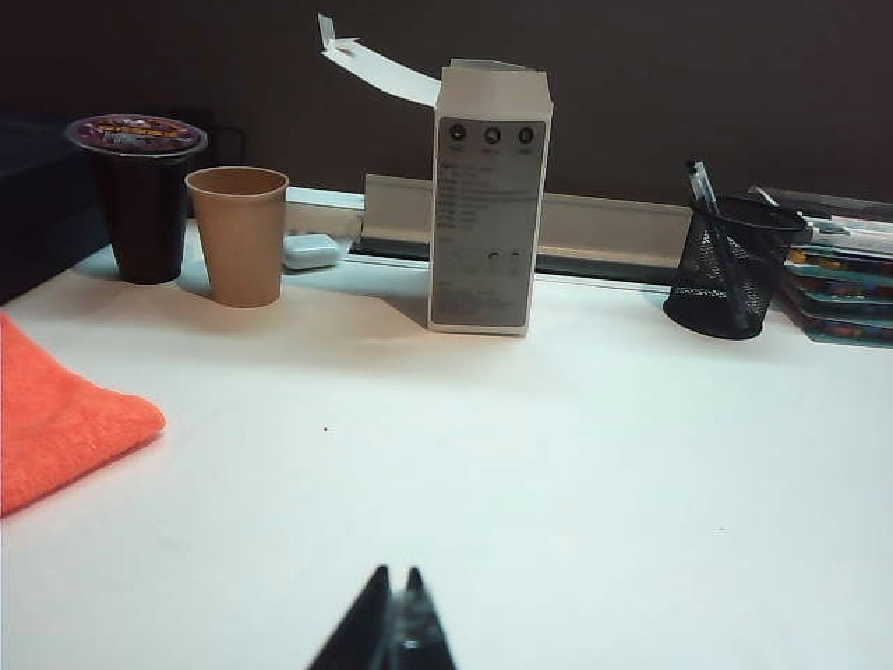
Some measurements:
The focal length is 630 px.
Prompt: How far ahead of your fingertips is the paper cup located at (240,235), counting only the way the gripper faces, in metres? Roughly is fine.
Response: That'd be 0.38 m.

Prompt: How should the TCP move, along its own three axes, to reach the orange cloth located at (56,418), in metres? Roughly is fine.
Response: In the end effector's frame, the offset from the fingertips to the orange cloth located at (56,418) is 0.21 m to the left, 0.12 m down and 0.21 m forward.

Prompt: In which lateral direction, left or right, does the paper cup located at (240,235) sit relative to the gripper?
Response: The answer is left.

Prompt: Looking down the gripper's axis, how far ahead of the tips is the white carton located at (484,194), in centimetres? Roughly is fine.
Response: 37 cm more.

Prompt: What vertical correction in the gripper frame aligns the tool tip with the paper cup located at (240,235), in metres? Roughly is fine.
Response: The TCP, moving up or down in the tool frame to center on the paper cup located at (240,235), needs to go 0.08 m down.

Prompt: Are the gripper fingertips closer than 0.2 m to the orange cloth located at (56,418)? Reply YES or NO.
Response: NO

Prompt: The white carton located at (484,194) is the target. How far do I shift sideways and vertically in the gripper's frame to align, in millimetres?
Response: It's 24 mm to the right and 48 mm down in the gripper's frame.

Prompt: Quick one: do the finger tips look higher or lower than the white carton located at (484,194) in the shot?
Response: The finger tips are lower in the shot.

